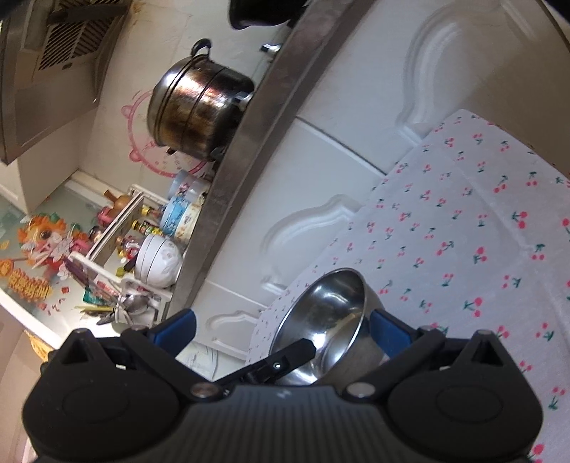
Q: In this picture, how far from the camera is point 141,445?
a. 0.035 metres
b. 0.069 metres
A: a.
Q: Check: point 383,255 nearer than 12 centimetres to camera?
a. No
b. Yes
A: a.
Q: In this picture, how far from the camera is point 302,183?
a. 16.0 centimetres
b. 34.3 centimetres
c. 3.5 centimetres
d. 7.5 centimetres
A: b.
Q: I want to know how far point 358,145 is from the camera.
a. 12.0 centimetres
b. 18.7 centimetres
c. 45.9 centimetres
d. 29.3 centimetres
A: d.
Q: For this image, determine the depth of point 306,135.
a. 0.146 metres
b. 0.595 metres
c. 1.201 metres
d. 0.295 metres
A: d.
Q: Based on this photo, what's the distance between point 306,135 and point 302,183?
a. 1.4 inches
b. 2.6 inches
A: b.
